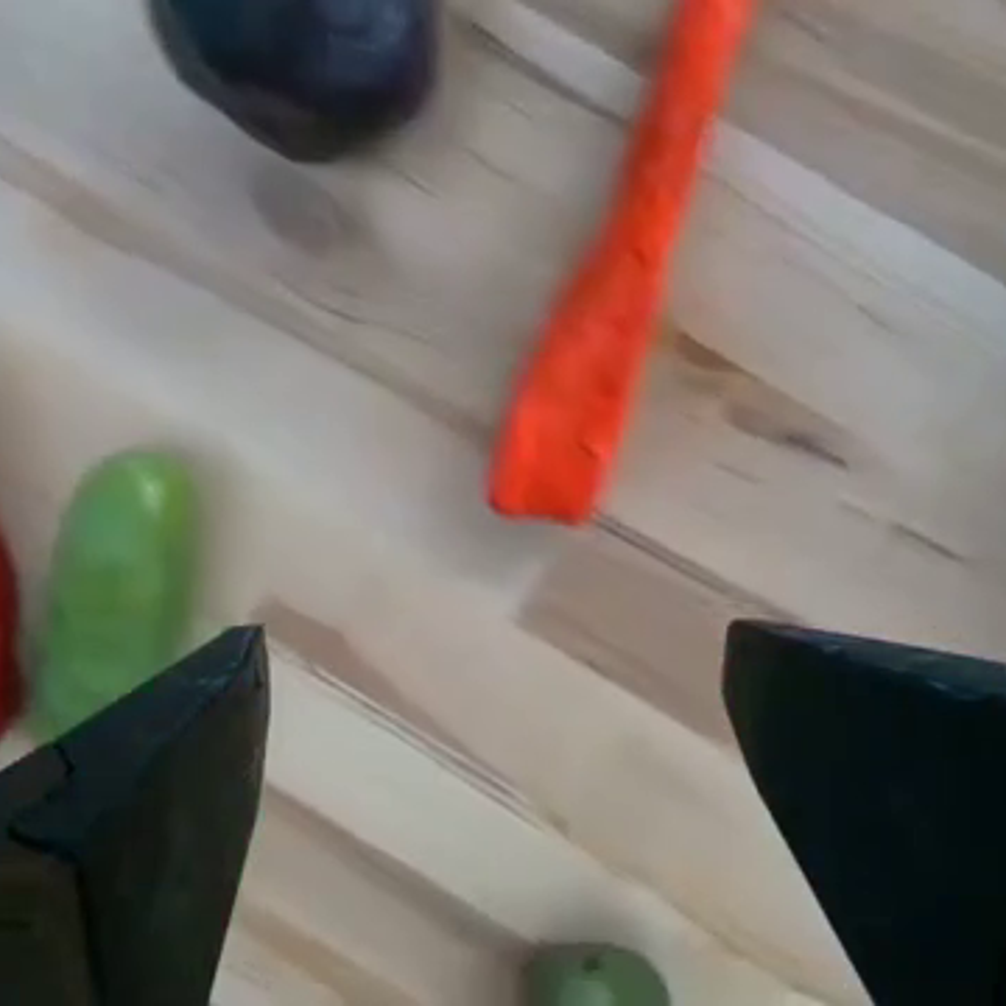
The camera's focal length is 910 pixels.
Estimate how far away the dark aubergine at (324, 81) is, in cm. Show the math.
True size ≈ 5.2 cm
Edge pixels: (183, 81), (434, 81)
Size in pixels = 434 - 183 = 251 px
Distance from the camera = focal length × true size / size in pixels = 910 × 5.2 / 251 = 18.9 cm
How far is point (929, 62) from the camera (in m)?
0.194
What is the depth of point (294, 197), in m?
0.229
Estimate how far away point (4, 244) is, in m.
0.248
